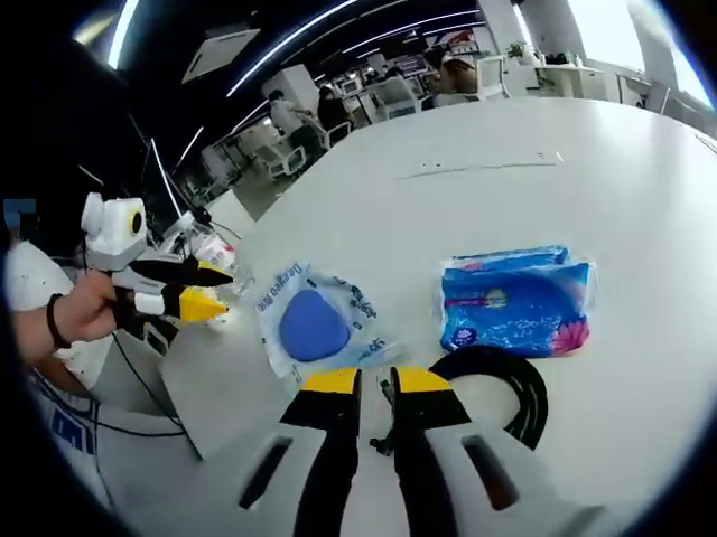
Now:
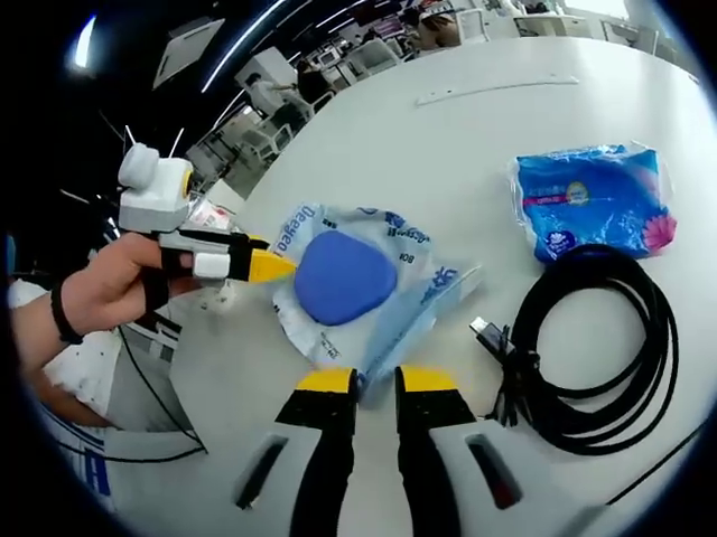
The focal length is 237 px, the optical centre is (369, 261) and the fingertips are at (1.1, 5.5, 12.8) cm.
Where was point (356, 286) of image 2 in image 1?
[321, 337]
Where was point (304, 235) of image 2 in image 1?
[291, 288]
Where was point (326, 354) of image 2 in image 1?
[295, 381]
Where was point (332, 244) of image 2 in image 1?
[310, 301]
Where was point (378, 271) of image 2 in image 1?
[337, 330]
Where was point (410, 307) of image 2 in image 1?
[352, 361]
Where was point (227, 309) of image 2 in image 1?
[226, 330]
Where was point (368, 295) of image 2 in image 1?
[328, 345]
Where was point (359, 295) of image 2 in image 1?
[322, 344]
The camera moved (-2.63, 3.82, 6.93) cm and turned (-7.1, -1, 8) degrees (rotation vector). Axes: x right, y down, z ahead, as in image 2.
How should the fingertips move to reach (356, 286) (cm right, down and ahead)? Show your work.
Match in image 1: (321, 337)
Lens distortion: too large to triangulate
Estimated depth ~ 16.7 cm
Right of the camera = (x - centre x) * depth / focal length = (356 - 369) * 16.7 / 237 = -0.9 cm
Down from the camera = (y - centre y) * depth / focal length = (286 - 261) * 16.7 / 237 = 1.8 cm
Offset = (right, down, depth) - fingertips = (-0.9, 1.8, 16.7) - (1.1, 5.5, 12.8) = (-2.0, -3.7, 3.9) cm
Between the fingers? no
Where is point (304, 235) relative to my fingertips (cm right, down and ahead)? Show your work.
Match in image 1: (291, 288)
Lens distortion: small
Without the rotation = (291, 288) rotated by (7.1, 1, -8) degrees = (299, 269)
Shift in y = 269 - 235 = 34 px
Pixels from centre = 269 - 261 = 8 px
Depth = (focal length * move down - pixels from centre * move ahead) / shift = (237 * 3.82 - 8 * 6.93) / 34 = (905.34 - 55.44) / 34 = 849.9 / 34 = 25.0 cm
Right of the camera ~ -7.1 cm
Down from the camera ~ -2.9 cm
Offset = (right, down, depth) - fingertips = (-7.1, -2.9, 25.0) - (1.1, 5.5, 12.8) = (-8.2, -8.4, 12.2) cm
Between the fingers? no
